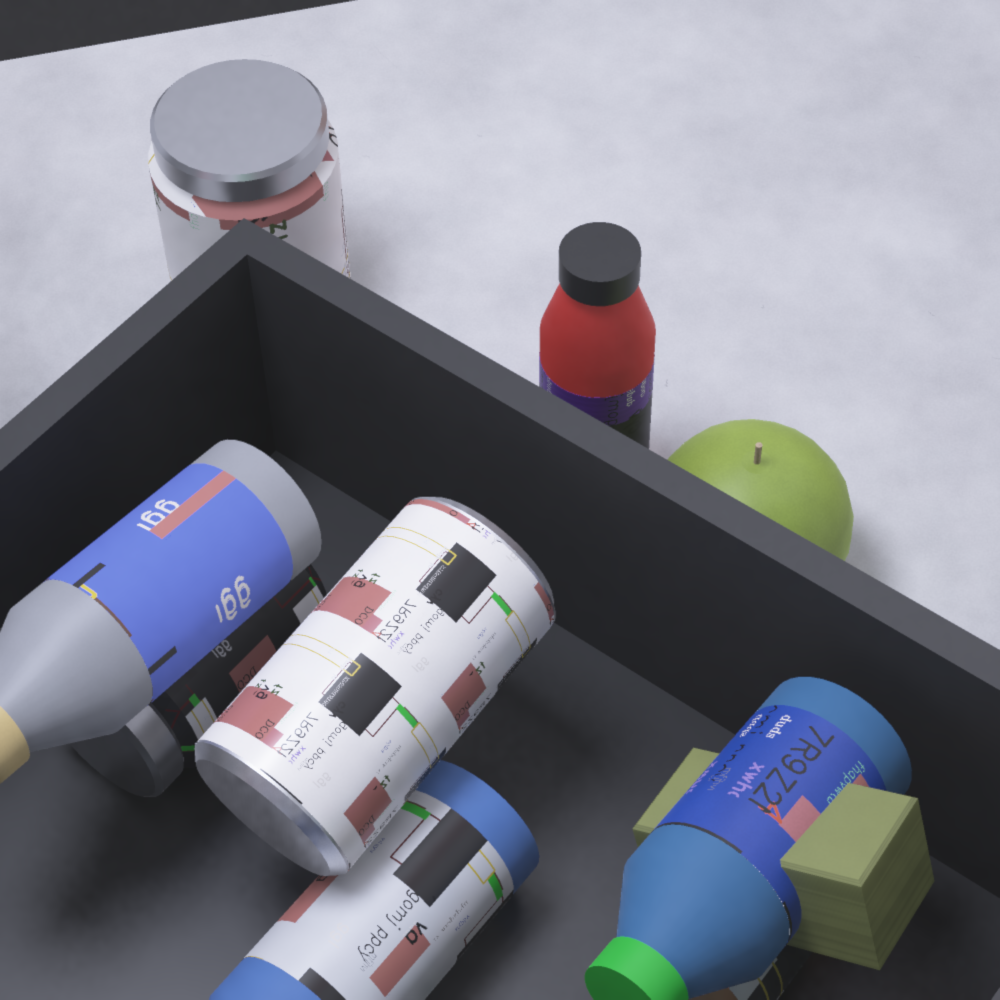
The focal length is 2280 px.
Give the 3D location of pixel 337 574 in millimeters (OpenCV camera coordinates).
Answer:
(-65, 30, 905)

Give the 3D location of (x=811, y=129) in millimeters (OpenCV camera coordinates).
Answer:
(145, -173, 1060)

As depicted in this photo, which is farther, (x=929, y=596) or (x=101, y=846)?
(x=929, y=596)

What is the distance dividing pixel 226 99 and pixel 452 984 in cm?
36.4

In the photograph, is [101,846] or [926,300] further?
[926,300]

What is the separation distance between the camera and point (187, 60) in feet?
3.594

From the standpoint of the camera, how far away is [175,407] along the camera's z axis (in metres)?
0.863

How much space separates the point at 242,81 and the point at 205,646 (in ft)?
0.872

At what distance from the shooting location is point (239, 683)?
0.822 meters

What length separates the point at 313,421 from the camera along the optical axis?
0.905 metres

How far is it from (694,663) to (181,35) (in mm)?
452

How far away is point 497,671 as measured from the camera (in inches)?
30.34

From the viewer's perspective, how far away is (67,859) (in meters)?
0.828

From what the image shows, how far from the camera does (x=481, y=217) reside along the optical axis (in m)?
1.028

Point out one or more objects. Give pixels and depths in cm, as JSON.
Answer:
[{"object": "can", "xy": [377, 684], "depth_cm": 74.4}]

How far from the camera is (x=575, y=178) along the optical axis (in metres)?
1.043

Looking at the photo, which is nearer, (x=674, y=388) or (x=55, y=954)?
(x=55, y=954)

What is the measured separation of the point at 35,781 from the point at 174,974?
0.322ft
